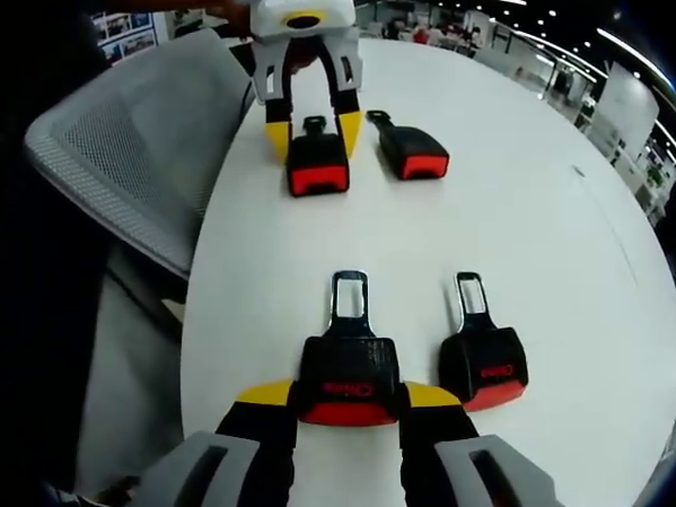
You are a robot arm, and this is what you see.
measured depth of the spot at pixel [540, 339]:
5.0 inches
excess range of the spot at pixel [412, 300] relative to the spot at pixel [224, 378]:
1.1 inches
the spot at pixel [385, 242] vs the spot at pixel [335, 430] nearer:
the spot at pixel [335, 430]
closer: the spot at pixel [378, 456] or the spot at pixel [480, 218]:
the spot at pixel [378, 456]
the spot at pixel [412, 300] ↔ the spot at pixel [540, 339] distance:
4.6 inches
